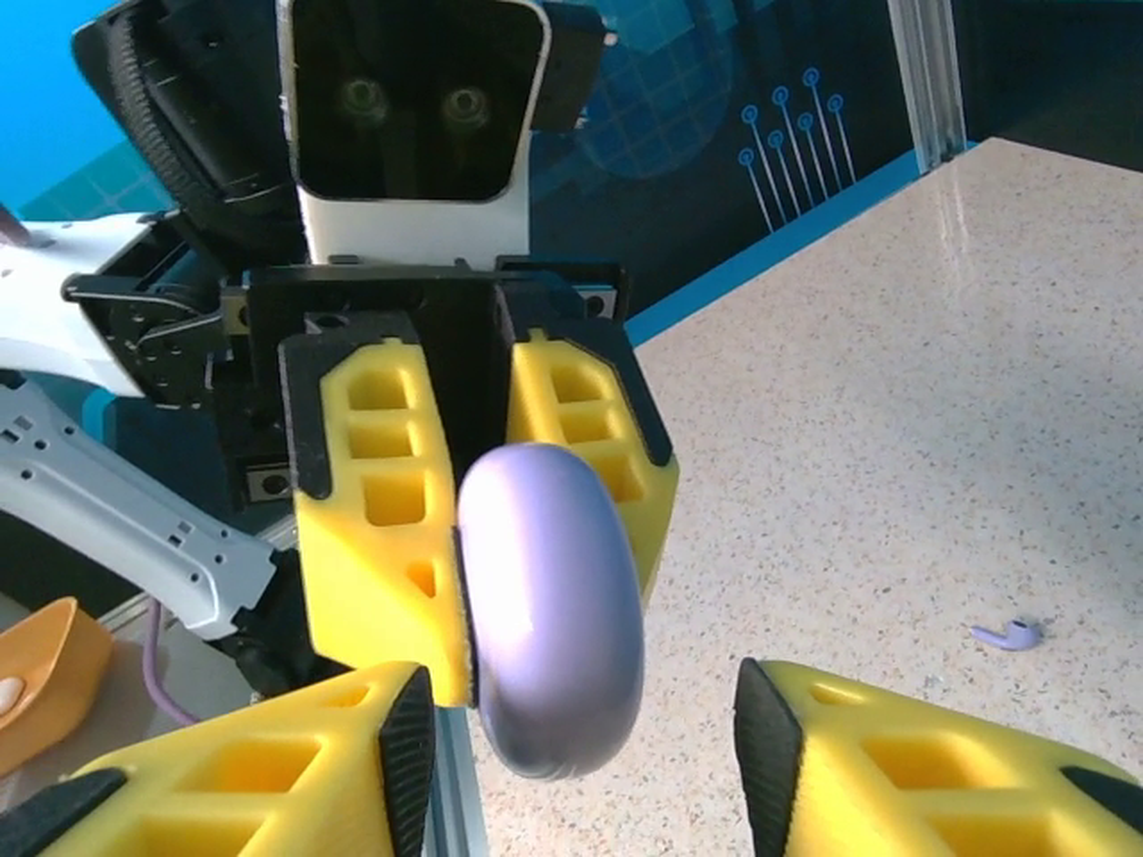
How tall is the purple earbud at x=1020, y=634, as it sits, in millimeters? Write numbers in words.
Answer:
sixteen millimetres
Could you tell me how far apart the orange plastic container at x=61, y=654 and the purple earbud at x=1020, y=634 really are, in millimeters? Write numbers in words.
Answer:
eight hundred forty-four millimetres
